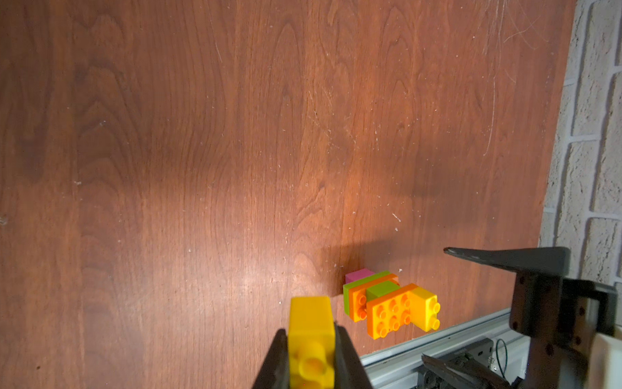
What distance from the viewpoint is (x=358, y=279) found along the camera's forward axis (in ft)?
0.856

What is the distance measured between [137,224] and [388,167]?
26.4 cm

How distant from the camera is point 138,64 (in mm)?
176

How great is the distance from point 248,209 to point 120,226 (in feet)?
0.317

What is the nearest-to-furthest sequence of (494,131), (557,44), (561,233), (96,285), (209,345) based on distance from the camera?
(96,285) → (209,345) → (494,131) → (557,44) → (561,233)

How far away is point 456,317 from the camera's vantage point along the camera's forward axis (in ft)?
1.260

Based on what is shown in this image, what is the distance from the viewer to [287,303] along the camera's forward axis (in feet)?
0.790

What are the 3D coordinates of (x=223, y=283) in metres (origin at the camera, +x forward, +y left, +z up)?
(0.211, 0.081, -0.078)

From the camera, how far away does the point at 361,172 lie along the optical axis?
27.2 cm

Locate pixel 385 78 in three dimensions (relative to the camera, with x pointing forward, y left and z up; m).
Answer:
(0.278, -0.088, 0.128)

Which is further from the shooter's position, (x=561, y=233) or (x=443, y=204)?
(x=561, y=233)

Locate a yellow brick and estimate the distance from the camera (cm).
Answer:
[310,323], 7.3 cm

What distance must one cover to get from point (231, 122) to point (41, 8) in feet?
0.415

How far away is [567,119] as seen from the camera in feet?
1.671

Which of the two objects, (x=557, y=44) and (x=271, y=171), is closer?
(x=271, y=171)

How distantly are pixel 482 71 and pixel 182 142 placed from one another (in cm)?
43.2

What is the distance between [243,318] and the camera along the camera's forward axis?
22.1 cm

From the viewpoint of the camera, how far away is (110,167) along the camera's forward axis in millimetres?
171
